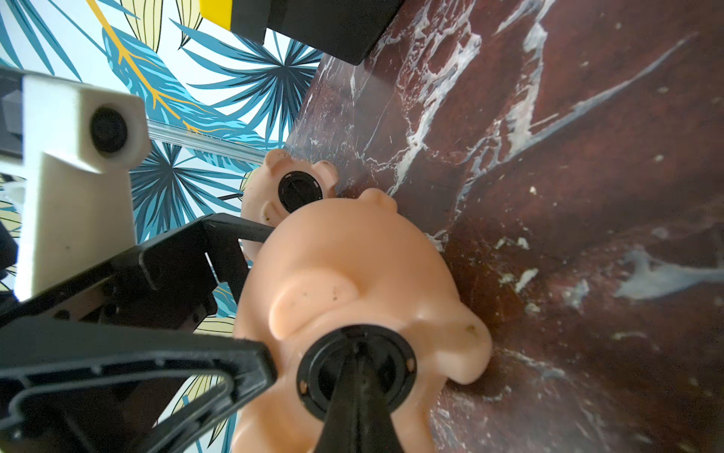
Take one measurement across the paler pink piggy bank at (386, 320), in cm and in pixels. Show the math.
Actual size: about 9.7 cm
Endpoints: (235, 320), (481, 320)
Size in pixels = 481 - 235 = 246 px
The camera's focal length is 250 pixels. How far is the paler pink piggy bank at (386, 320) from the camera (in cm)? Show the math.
Distance from the camera = focal length * actual size / size in pixels = 250 * 9.7 / 246 = 9.9 cm
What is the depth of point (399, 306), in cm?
8.8
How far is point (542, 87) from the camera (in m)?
0.112
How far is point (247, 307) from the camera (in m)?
0.104
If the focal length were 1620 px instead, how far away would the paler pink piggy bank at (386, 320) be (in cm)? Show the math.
Distance from the camera = focal length * actual size / size in pixels = 1620 * 9.7 / 246 = 63.9 cm
